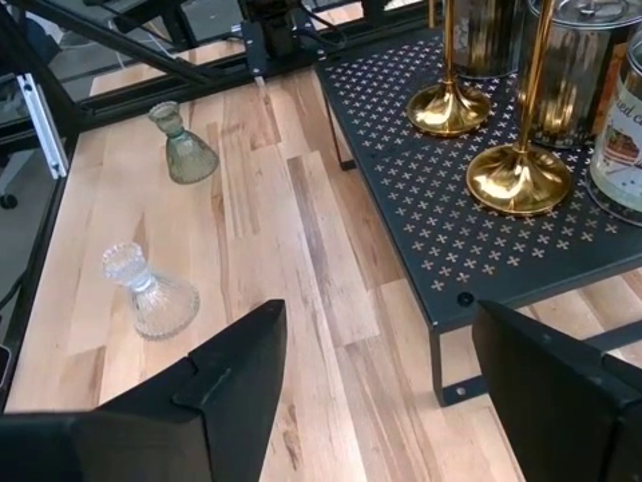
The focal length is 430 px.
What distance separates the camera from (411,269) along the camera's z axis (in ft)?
0.858

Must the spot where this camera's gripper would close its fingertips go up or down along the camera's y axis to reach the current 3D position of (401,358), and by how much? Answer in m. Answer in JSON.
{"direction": "down", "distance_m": 0.082}

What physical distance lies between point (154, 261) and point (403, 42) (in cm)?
36.4

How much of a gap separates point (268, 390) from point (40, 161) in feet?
2.634

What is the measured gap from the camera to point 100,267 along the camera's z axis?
0.523 metres

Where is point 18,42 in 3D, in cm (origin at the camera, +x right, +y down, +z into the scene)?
(-42.6, -28.0, 63.4)

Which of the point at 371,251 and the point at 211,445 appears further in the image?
the point at 371,251

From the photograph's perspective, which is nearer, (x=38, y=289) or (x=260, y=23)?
(x=38, y=289)

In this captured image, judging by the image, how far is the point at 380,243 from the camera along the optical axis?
455mm

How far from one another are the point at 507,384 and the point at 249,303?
1.230 ft

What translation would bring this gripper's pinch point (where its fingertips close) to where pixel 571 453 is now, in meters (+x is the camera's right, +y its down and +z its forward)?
(0.023, 0.015, -0.042)

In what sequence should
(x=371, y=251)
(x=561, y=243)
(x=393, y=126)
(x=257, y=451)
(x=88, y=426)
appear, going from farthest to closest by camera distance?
(x=371, y=251), (x=393, y=126), (x=561, y=243), (x=257, y=451), (x=88, y=426)

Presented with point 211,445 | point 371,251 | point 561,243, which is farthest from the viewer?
point 371,251

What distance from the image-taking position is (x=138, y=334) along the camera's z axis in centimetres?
44.9

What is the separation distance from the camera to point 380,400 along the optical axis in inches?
13.82

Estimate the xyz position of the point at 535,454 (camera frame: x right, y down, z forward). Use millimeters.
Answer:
(39, 39, 76)

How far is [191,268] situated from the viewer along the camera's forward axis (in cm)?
49.0

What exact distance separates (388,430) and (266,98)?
52.6 centimetres

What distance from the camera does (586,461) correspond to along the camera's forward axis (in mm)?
63

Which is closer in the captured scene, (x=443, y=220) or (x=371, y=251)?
(x=443, y=220)

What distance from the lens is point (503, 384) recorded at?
87mm

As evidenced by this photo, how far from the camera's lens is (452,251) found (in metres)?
0.264

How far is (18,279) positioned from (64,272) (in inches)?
2.60

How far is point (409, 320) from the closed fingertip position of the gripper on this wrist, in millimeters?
294

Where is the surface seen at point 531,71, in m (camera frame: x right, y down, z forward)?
(0.118, -0.095, 0.235)

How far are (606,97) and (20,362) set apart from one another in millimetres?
569

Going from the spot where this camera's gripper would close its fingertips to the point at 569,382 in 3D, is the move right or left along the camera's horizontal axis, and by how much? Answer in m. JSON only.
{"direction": "right", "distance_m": 0.022}
